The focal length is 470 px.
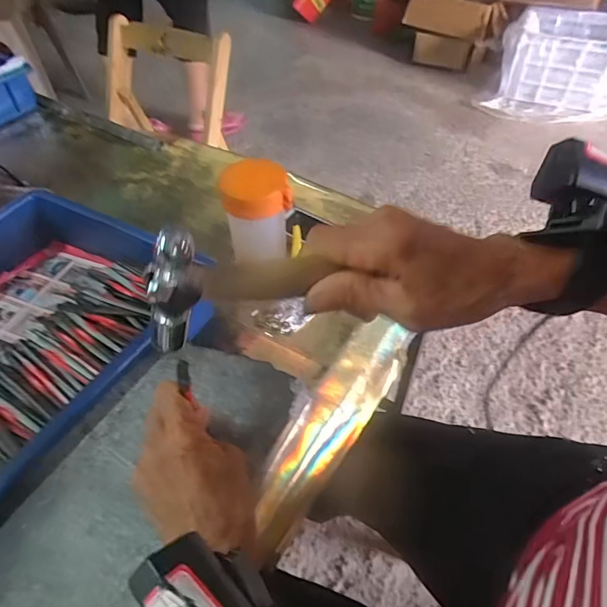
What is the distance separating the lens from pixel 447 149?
5.787 feet

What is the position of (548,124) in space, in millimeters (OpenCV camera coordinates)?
(965, -707, 1839)

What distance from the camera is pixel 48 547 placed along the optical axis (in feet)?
1.035

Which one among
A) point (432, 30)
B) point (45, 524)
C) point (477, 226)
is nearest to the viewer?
point (45, 524)

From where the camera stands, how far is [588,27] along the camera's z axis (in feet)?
6.420

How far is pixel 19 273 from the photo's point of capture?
0.560 meters

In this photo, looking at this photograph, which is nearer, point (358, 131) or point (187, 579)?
point (187, 579)

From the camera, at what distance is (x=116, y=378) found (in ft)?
1.328

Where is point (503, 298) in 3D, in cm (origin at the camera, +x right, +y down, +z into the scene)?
(10.0, -0.2, 23.4)

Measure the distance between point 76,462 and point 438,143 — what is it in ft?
5.738

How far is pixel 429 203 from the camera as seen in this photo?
1530mm

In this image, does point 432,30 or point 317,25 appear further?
point 317,25

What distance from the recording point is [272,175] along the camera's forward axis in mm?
473

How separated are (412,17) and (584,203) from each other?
86.72 inches

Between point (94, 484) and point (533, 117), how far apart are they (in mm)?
2113

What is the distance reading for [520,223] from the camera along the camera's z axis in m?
1.477

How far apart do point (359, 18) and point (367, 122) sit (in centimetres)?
110.6

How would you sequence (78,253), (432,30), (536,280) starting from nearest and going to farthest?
(536,280), (78,253), (432,30)

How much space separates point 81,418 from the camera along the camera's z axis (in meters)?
0.387

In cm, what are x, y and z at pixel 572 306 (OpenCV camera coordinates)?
(14.8, 0.2, 25.7)

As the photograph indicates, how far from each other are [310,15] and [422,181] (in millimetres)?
1441

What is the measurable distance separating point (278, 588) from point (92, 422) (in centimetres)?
23.3

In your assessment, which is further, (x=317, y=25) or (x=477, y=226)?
(x=317, y=25)
